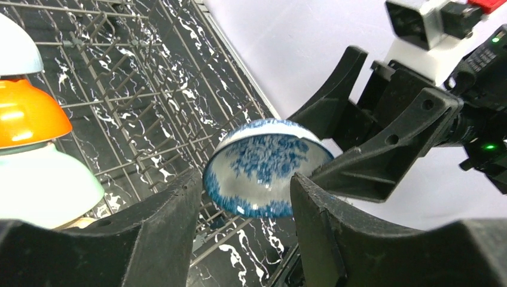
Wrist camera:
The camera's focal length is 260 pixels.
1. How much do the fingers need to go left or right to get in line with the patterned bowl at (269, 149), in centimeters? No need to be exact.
right by 2 cm
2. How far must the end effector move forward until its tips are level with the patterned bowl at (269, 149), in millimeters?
59 mm
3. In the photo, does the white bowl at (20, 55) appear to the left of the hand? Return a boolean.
true
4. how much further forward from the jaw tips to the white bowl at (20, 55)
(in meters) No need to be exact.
0.16 m
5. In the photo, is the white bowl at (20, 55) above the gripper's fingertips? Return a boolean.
true
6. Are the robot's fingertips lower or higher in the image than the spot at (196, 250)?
higher
